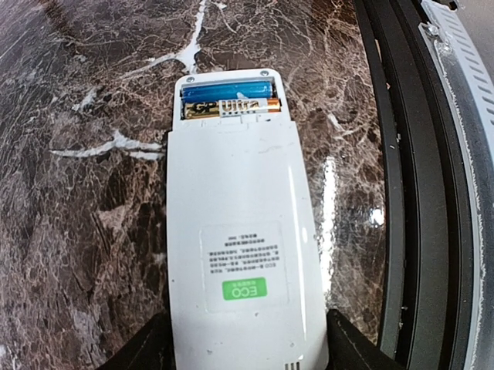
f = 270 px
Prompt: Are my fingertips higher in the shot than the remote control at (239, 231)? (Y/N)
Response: N

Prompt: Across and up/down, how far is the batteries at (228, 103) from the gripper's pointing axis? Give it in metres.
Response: 0.008 to the left / 0.074 up

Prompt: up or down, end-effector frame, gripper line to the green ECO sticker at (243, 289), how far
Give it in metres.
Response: 0.021 up

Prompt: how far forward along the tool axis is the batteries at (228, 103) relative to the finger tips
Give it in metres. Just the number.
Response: 0.056

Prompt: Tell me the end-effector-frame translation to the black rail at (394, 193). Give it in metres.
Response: 0.071 to the right / 0.038 up / 0.040 forward

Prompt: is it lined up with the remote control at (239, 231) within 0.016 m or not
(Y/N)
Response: N

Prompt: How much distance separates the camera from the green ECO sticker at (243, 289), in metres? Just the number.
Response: 0.085

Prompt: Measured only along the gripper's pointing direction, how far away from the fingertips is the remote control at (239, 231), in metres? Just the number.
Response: 0.015

